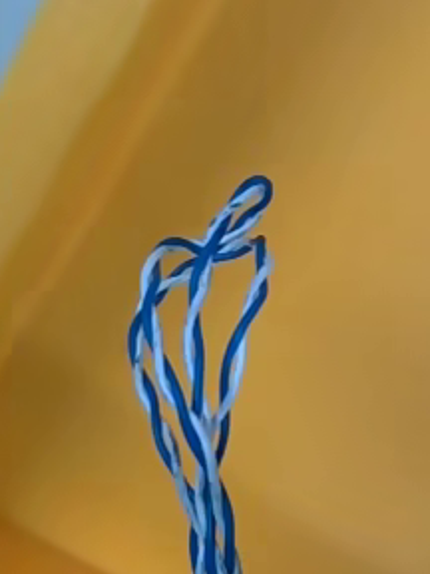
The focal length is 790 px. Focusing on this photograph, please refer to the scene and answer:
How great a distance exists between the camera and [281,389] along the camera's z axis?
21.6 cm

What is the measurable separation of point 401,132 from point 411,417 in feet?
0.252

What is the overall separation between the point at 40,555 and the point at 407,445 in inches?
4.38

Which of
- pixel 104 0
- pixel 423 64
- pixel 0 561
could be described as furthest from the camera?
pixel 0 561

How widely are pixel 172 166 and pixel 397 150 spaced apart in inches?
2.22

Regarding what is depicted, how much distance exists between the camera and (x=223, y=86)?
19.7 cm

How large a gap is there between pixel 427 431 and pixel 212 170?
3.66 inches

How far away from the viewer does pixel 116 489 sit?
226 millimetres

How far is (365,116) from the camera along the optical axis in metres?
0.197

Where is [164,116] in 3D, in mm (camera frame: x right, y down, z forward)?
(-13, -42, 199)

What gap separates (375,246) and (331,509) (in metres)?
0.077

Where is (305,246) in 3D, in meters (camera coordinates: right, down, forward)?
(0.024, -0.010, 0.206)

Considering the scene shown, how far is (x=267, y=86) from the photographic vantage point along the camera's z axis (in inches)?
7.74

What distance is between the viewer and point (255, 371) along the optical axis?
21.5cm

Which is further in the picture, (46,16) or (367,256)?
(367,256)

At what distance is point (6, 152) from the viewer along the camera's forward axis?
13.8cm

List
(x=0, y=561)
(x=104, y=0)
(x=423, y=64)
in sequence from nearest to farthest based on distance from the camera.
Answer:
(x=104, y=0), (x=423, y=64), (x=0, y=561)

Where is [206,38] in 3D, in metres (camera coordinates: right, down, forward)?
(-0.002, -0.059, 0.194)

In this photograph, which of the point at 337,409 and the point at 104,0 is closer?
the point at 104,0

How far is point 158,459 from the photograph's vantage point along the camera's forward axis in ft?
0.731

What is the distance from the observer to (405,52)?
193 millimetres

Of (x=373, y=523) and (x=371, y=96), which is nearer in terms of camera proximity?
(x=371, y=96)

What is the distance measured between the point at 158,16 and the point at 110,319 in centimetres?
9.7
